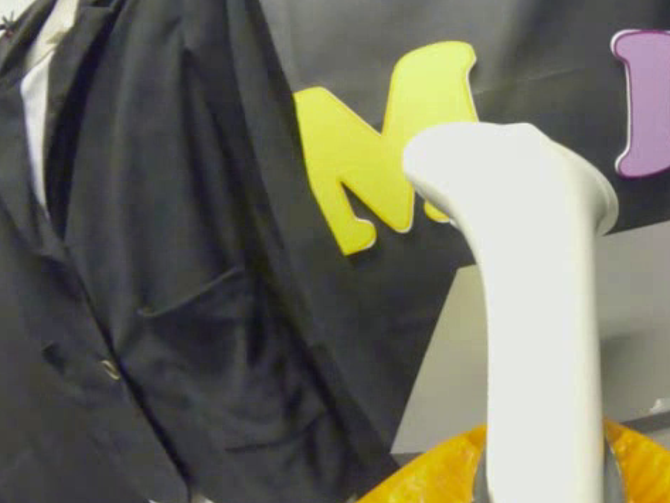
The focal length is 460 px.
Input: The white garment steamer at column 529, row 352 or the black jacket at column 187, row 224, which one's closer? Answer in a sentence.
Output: In the comparison between the black jacket at column 187, row 224 and the white garment steamer at column 529, row 352, the closer to the camera is the white garment steamer.
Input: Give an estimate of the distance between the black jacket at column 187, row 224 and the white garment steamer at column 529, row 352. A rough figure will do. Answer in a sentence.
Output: The black jacket at column 187, row 224 and the white garment steamer at column 529, row 352 are 29 cm apart.
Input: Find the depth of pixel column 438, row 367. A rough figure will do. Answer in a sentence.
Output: The estimated depth of pixel column 438, row 367 from the camera is 34 cm.
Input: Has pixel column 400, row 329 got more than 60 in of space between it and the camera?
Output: Nope
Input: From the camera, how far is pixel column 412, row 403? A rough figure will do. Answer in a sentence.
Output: The camera sees pixel column 412, row 403 at a depth of 30 cm.
